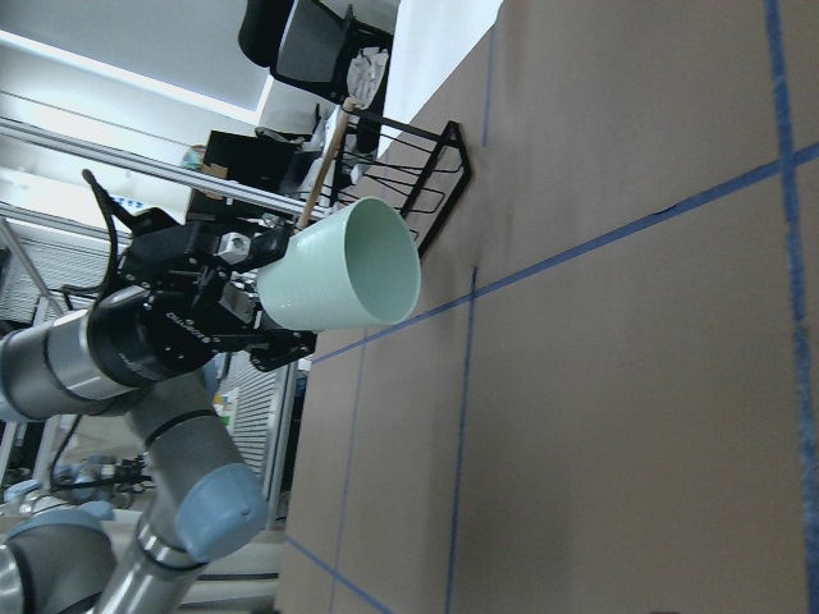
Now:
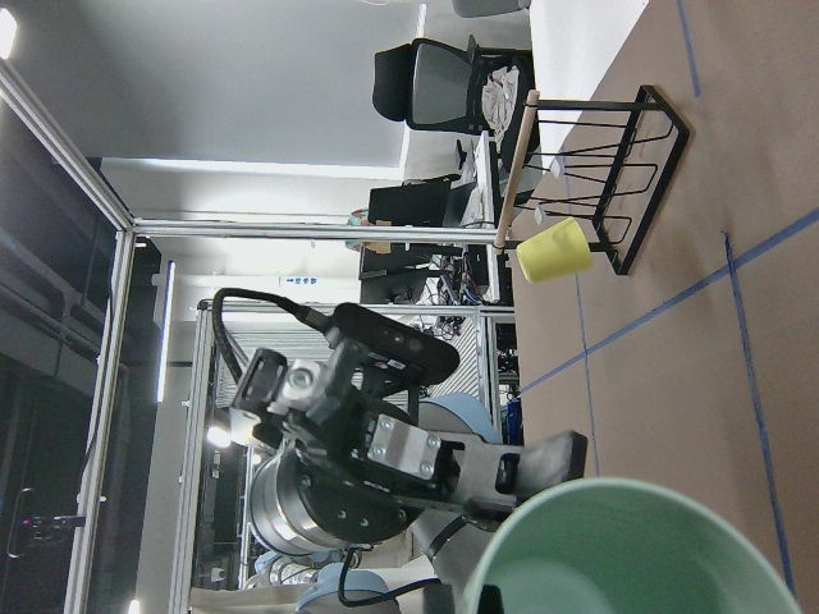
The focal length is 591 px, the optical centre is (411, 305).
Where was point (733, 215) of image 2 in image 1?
[482, 254]
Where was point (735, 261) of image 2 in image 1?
[475, 292]
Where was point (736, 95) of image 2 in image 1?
[505, 157]
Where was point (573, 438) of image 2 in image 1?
moved
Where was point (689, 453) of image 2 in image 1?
[414, 440]
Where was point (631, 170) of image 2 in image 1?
[427, 193]
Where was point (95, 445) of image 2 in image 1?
out of view
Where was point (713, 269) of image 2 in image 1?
[461, 294]
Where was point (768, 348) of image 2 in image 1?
[478, 367]
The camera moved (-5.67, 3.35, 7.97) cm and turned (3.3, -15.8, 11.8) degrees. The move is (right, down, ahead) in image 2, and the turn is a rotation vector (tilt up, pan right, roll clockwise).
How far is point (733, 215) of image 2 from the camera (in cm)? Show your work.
In image 1: (482, 254)
Lens distortion: small
Without the rotation = (482, 254) rotated by (-3.3, 15.8, -11.8) degrees = (646, 254)
Parallax in x = 646 - 733 = -87 px
Pixels from centre = 646 - 411 = 235 px
Depth = (focal length × move right - pixels from centre × move ahead) / parallax = (591 × (-5.67) - 235 × 7.97) / (-87) = (-3350.97 - 1872.95) / (-87) = -5223.92 / (-87) = 60.0 cm
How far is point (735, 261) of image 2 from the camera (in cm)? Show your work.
In image 1: (475, 292)
Lens distortion: small
Without the rotation = (475, 292) rotated by (-3.3, 15.8, -11.8) degrees = (648, 295)
Parallax in x = 648 - 735 = -87 px
Pixels from centre = 648 - 411 = 237 px
Depth = (focal length × move right - pixels from centre × move ahead) / parallax = (591 × (-5.67) - 237 × 7.97) / (-87) = (-3350.97 - 1888.89) / (-87) = -5239.86 / (-87) = 60.2 cm
